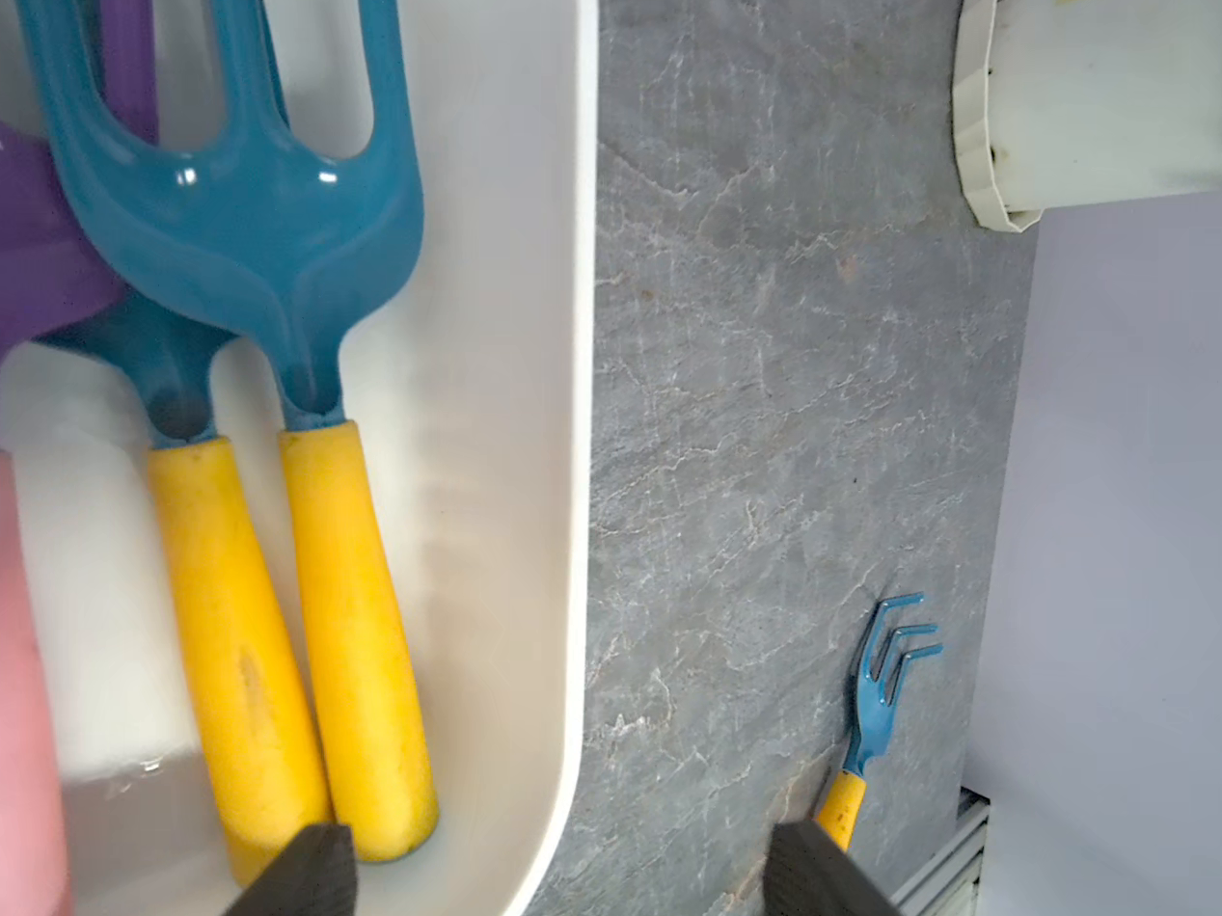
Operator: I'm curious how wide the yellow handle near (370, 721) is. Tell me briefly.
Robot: 2.3 centimetres wide.
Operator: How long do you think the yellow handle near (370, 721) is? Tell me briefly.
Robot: Looks like 10.0 centimetres.
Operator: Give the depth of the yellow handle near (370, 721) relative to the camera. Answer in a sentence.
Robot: The camera is 15.6 centimetres from the yellow handle near (370, 721).
